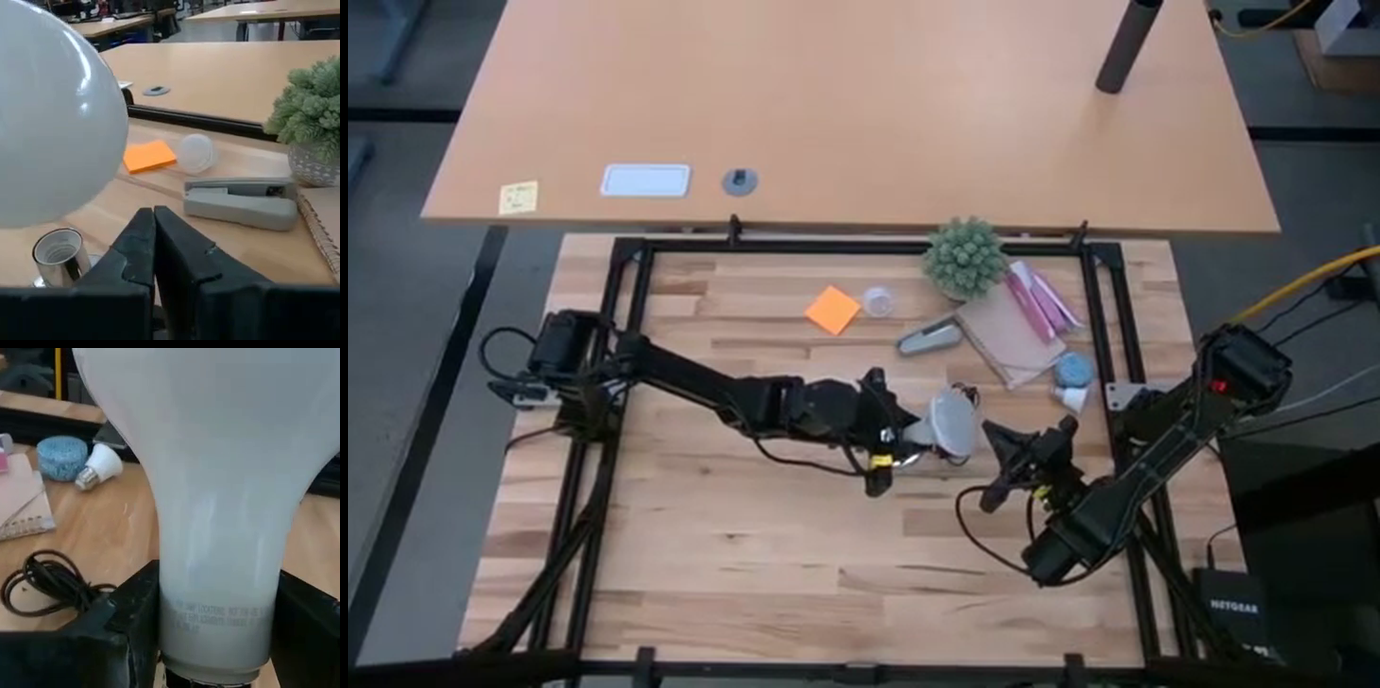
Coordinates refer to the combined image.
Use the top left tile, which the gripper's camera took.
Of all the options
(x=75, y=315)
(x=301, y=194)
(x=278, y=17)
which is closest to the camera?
(x=75, y=315)

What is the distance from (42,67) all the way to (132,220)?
67 millimetres

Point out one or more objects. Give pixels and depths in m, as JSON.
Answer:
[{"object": "grey stapler", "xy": [242, 200], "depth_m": 0.347}]

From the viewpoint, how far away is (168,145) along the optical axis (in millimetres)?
532

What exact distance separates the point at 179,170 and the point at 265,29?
2.576m

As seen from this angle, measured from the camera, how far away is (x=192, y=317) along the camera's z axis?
0.067 m

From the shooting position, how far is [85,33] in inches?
98.44

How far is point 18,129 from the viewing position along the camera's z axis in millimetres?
104

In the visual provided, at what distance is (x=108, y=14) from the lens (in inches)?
134.02

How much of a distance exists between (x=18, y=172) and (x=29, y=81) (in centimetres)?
3.4

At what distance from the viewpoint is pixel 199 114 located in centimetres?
58.8

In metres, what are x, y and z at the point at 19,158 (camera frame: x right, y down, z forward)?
(-0.054, -0.004, 0.105)

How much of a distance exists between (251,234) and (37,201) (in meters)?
0.270

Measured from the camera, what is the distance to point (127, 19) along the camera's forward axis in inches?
119.61

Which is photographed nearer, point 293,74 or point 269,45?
point 293,74

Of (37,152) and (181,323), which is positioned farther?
(37,152)

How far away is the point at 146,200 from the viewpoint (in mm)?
404

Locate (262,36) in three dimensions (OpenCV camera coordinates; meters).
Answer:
(0.758, -1.107, 2.665)
